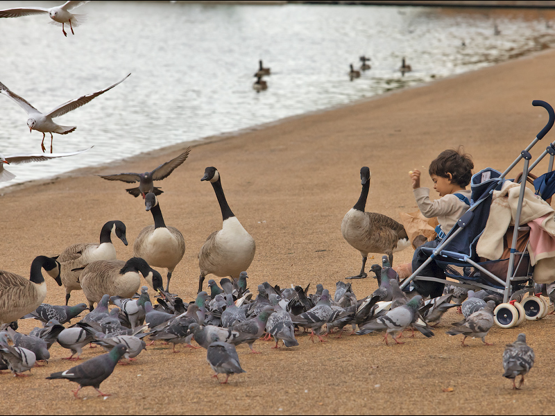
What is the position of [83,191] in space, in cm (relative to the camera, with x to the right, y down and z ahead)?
(-454, -38, 2841)

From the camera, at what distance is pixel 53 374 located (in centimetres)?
888

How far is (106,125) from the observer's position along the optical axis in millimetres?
46706

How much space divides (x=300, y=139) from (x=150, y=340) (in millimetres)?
26929

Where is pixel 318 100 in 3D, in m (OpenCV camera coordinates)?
(1.86, -4.94, 55.64)

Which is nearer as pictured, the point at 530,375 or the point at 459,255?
the point at 530,375

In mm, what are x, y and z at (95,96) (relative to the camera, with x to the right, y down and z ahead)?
(-1630, -1003, 10864)

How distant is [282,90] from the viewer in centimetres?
6235

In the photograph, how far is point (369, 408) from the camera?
846 centimetres

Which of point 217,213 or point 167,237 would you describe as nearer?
point 167,237

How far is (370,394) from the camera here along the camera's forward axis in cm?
887

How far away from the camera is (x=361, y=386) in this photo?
9.13m

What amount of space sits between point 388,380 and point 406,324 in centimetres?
141

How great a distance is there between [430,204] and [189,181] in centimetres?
1805

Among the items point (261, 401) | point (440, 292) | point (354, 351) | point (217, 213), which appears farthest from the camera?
point (217, 213)

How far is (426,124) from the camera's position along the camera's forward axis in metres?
38.5

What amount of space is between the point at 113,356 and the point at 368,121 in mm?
33375

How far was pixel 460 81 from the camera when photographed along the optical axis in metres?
58.6

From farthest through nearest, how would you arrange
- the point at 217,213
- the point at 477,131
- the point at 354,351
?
the point at 477,131 → the point at 217,213 → the point at 354,351

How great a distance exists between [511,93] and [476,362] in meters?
37.9

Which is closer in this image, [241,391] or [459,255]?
[241,391]

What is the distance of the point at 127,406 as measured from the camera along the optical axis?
8.71 m

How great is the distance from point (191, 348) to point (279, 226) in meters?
10.2
